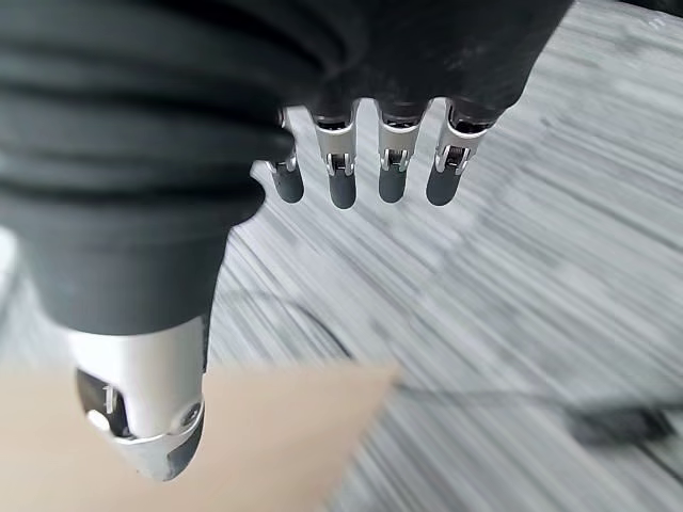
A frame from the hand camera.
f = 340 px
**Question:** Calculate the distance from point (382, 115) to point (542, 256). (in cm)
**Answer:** about 59.6 cm

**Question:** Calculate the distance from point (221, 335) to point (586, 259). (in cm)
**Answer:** about 83.2 cm

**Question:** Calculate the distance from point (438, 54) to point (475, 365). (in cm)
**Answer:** about 63.4 cm

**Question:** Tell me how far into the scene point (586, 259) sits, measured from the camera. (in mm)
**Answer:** about 565 mm

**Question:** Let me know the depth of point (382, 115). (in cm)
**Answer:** about 12.5 cm

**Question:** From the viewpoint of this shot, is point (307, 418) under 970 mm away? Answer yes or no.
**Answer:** yes

